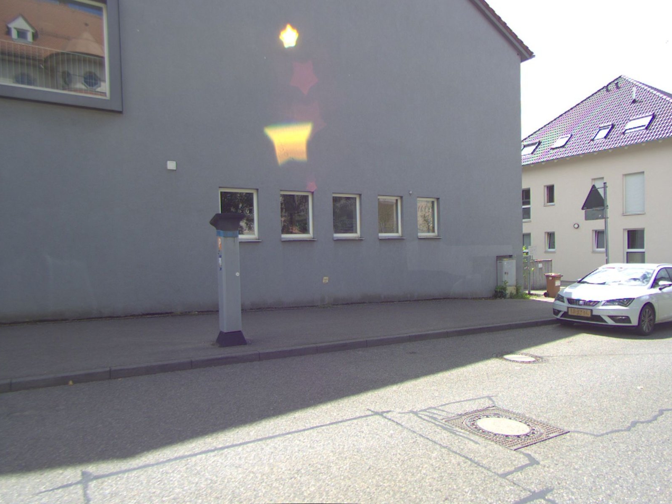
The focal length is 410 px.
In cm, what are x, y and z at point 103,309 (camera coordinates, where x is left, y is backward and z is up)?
(478, -827, -114)

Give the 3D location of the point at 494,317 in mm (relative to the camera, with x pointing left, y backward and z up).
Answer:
(-3525, -9399, -1397)

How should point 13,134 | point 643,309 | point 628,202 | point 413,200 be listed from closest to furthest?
point 13,134, point 643,309, point 413,200, point 628,202

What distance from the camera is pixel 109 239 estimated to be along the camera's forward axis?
8.38m

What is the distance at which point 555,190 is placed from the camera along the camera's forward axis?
26.8m

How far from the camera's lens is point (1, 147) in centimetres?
738

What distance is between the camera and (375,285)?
1230 cm

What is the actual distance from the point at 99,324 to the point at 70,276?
5.48ft

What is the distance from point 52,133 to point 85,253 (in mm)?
2320

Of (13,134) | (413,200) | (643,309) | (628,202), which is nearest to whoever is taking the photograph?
(13,134)

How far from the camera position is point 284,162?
10597 mm

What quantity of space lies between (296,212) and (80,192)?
46.4 feet

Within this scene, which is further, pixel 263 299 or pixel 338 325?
pixel 263 299

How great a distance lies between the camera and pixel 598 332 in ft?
27.8

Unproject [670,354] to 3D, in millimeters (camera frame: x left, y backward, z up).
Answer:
(-5132, -6609, -1516)

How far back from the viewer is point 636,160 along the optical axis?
23172mm

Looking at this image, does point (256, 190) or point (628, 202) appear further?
point (628, 202)

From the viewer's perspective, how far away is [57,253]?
310 inches

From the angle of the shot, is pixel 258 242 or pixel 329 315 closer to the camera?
pixel 329 315

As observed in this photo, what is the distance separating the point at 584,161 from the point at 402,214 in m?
18.2

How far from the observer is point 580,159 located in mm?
25495

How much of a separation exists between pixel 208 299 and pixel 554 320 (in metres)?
8.14

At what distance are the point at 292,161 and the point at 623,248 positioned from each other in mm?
21940
